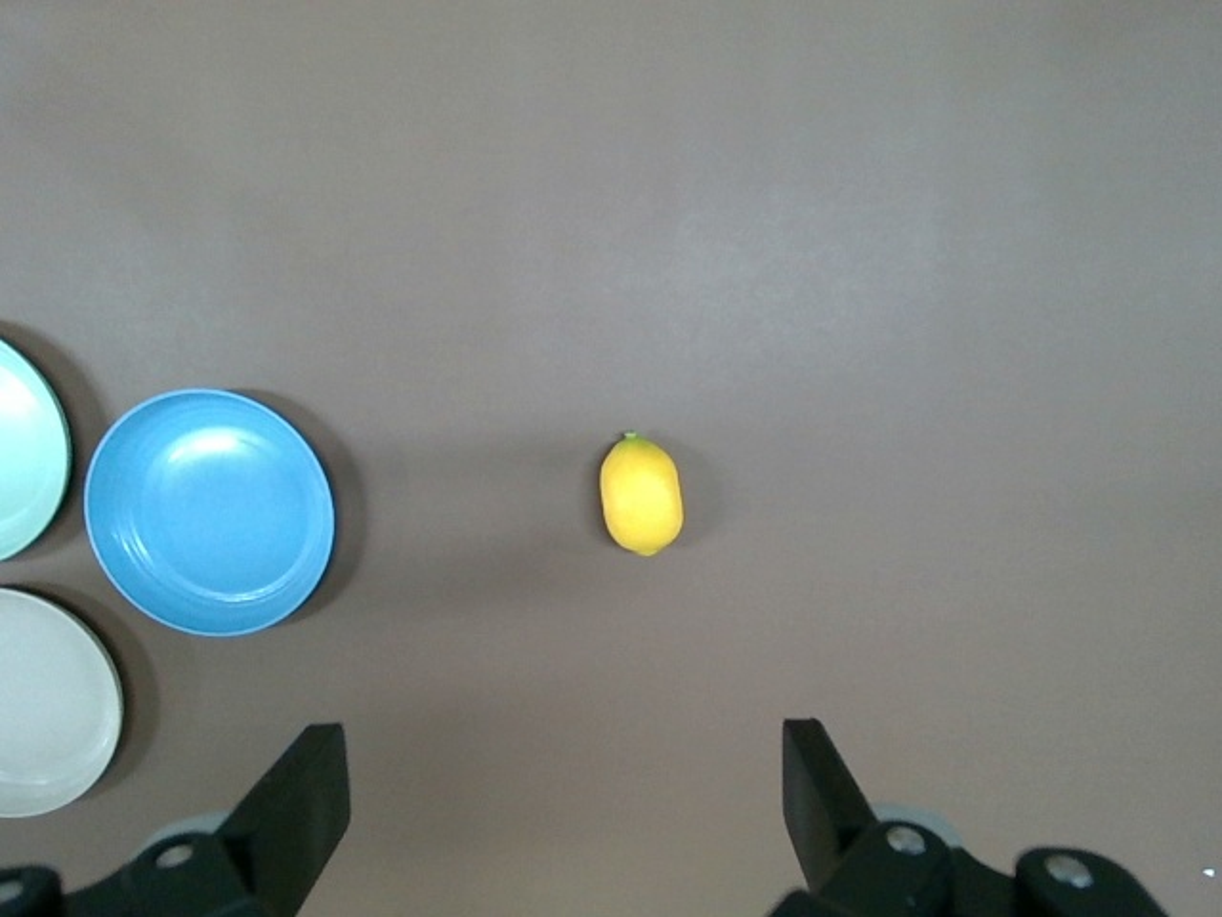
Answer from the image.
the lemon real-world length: 91 mm.
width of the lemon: 57 mm.
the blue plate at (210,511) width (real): 192 mm.
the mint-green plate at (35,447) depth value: 571 mm.
